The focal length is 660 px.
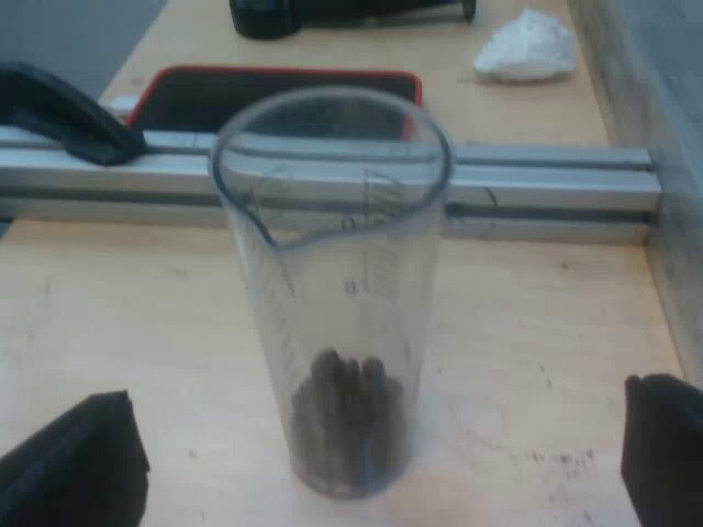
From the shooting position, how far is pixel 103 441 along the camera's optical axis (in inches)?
4.19

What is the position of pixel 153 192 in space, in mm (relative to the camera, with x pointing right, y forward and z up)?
(-90, 290, 38)

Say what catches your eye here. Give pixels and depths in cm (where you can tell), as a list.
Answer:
- measuring glass (335, 286)
- red-rimmed black tray (209, 97): 34.8 cm
- white crumpled cloth (527, 49): 36.4 cm
- black clamp (55, 110): 28.3 cm
- aluminium rail (549, 181): 27.4 cm

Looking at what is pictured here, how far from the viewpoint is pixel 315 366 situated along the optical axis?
6.42 inches

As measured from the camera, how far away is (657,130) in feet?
0.910

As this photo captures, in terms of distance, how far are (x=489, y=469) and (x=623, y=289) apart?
10.2 centimetres

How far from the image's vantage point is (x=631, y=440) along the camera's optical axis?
0.381ft

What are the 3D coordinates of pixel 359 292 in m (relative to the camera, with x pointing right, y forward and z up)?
(0.000, 0.142, -0.003)

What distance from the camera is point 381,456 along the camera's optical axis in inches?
7.87

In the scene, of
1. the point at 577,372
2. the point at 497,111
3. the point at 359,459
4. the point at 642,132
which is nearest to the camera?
the point at 359,459

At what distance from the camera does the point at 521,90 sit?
0.376m

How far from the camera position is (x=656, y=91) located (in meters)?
0.283

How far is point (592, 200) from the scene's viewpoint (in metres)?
0.273

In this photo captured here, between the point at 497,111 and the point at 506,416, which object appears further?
the point at 497,111

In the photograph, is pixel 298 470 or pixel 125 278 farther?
pixel 125 278

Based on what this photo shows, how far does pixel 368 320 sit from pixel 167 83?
258mm

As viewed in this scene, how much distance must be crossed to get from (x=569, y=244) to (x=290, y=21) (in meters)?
0.236

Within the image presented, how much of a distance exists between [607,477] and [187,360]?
0.149 metres
